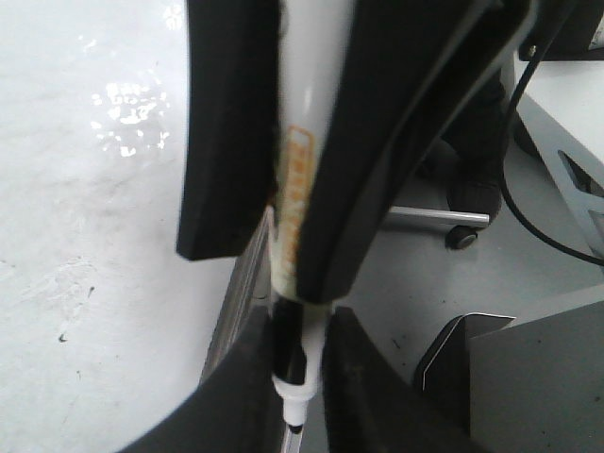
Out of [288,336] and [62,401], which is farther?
[62,401]

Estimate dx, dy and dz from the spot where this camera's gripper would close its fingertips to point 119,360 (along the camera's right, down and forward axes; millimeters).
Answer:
(-68, 24, 58)

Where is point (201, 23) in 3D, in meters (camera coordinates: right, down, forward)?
(-0.018, -0.032, 0.082)

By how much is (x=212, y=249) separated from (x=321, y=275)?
24 mm

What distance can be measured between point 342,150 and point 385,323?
1.05 metres

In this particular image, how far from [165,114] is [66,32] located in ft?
0.17

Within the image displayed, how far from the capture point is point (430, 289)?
3.635 ft

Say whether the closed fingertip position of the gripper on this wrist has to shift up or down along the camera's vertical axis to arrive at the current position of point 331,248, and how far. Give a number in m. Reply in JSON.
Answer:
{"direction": "up", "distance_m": 0.026}

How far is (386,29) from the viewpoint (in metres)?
0.07

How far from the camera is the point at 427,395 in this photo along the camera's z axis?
35.18 inches

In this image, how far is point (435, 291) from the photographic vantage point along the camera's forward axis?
110.5 centimetres

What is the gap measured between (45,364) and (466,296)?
41.47 inches

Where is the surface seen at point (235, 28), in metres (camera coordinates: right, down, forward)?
(-0.011, -0.030, 0.078)

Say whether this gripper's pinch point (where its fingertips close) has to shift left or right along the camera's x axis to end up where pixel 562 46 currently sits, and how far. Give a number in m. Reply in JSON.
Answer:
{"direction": "right", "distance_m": 0.212}

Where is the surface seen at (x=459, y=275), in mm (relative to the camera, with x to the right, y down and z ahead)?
(375, 162, 1121)

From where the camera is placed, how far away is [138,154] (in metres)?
0.20

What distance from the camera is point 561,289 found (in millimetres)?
1076

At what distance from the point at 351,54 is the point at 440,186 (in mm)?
1221

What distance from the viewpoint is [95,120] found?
19.4 centimetres

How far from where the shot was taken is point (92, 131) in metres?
0.19

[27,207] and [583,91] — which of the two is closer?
[27,207]

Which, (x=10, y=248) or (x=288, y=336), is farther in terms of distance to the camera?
(x=10, y=248)

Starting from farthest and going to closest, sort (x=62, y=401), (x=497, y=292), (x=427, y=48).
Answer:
(x=497, y=292) → (x=62, y=401) → (x=427, y=48)

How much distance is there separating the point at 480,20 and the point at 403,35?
0.02 meters

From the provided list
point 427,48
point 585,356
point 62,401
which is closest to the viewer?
point 427,48

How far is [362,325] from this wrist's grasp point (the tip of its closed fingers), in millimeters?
1004

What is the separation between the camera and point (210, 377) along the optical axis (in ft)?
0.26
